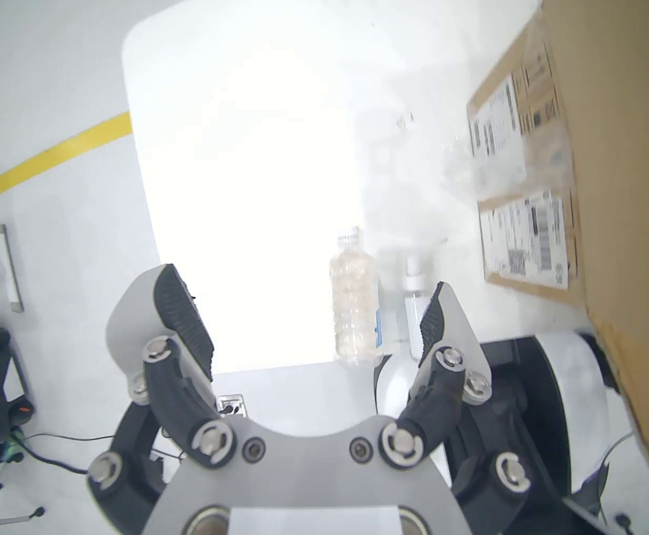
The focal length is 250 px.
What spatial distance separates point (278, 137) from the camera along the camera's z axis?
0.36 m

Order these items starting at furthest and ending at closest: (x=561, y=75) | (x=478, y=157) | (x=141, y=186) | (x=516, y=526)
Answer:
(x=141, y=186)
(x=516, y=526)
(x=478, y=157)
(x=561, y=75)

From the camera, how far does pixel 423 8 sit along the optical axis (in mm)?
320

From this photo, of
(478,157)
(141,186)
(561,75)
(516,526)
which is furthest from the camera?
(141,186)

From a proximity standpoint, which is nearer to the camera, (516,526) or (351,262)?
(351,262)

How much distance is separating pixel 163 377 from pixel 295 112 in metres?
0.38

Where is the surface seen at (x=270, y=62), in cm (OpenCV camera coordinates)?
(-7.7, -29.2, 34.9)

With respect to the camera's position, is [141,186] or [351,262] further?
[141,186]

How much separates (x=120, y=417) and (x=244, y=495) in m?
1.66

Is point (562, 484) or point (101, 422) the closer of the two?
point (562, 484)

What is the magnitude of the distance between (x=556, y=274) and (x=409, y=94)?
0.912 ft

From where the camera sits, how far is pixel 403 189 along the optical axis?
34.8 cm

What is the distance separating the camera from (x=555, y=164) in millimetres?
196

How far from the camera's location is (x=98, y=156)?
1.05 m

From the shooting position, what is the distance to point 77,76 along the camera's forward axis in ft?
3.38

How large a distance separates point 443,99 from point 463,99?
0.082ft

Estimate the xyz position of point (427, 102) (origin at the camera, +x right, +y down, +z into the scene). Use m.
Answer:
(0.136, -0.217, 0.334)

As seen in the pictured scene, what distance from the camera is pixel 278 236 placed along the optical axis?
373 mm

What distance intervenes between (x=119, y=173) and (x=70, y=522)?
7.051ft

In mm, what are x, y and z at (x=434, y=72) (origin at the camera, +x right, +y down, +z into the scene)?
(145, -256, 328)

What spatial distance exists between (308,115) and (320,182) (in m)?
0.09

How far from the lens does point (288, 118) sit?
354mm

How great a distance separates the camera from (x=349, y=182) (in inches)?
13.97
